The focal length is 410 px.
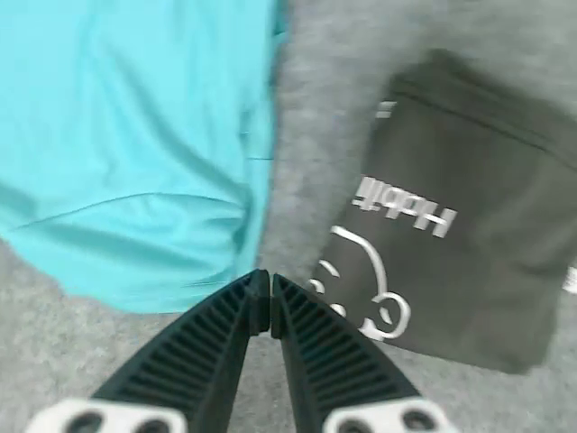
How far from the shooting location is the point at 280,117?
250mm

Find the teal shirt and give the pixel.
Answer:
(136, 135)

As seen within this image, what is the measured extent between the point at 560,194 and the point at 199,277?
23.1cm

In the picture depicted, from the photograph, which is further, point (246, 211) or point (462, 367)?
point (462, 367)

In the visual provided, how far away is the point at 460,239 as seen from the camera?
0.841 ft

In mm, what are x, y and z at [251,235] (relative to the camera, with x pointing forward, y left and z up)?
(259, 30, -12)

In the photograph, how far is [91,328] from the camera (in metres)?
0.264

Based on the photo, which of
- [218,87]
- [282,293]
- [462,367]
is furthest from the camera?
[462,367]

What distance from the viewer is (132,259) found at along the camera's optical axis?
253 millimetres

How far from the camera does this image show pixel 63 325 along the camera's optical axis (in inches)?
10.31

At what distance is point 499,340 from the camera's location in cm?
25.8

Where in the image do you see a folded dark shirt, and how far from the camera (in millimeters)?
(451,226), 256 millimeters

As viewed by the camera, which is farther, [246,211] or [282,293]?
[246,211]

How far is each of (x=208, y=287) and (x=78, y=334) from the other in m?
0.089

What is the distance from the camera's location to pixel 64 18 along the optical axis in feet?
0.758

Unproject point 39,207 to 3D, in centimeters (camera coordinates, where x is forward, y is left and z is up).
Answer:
(24.5, 15.5, 0.6)

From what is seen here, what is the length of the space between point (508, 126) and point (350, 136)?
90mm

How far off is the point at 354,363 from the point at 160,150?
0.590ft

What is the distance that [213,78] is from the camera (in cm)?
22.2
